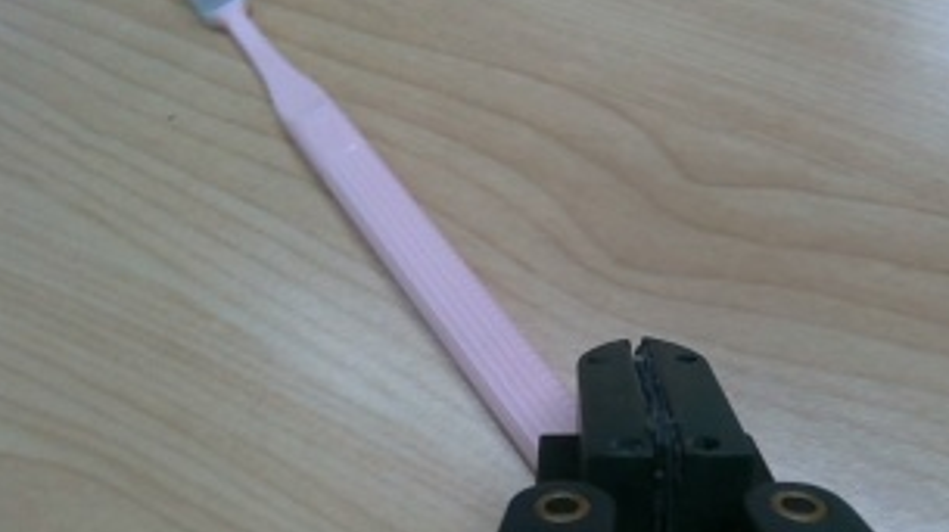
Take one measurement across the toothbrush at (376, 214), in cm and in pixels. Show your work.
Physical span ≈ 1.3 cm
Endpoints: (356, 230), (406, 193)
Span in the image = √((406 − 356)² + (230 − 193)²) = 62 px
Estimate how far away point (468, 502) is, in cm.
11.4
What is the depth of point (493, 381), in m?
0.121
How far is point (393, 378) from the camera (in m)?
0.127
